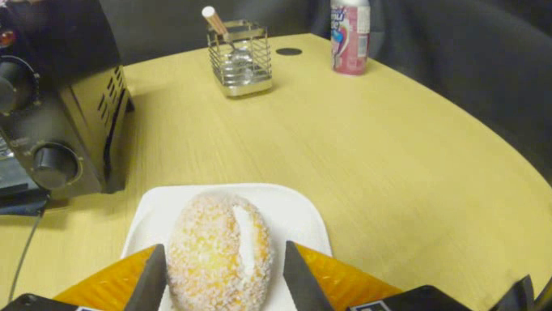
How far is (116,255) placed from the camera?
0.511ft

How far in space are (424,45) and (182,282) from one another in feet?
2.801

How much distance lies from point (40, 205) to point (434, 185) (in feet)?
1.187

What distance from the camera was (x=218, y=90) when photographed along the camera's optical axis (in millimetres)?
367

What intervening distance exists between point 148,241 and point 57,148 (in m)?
0.103

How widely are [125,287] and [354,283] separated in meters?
0.097

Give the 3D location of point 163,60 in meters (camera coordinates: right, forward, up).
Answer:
(-0.242, 0.513, 0.243)

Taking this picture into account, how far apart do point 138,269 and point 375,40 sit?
0.873 metres

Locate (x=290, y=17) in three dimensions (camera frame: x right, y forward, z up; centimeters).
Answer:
(5.5, 59.2, 39.9)

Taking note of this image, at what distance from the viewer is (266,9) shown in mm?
557

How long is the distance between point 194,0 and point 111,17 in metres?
0.201

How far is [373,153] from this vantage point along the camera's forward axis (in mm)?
258

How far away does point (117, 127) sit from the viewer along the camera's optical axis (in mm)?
254

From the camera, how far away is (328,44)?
1.847 feet

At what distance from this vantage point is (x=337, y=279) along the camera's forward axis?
10.4cm

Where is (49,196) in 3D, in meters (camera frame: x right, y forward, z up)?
(-0.194, 0.167, -0.045)

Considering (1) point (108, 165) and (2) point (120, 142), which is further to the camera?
(2) point (120, 142)

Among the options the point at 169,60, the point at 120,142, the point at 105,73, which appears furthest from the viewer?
the point at 169,60

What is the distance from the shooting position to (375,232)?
0.185m

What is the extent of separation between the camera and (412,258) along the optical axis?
164 mm

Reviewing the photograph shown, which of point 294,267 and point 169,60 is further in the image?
point 169,60

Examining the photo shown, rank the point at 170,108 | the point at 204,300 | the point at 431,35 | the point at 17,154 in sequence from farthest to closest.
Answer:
1. the point at 431,35
2. the point at 170,108
3. the point at 17,154
4. the point at 204,300

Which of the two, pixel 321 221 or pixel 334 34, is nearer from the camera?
pixel 321 221
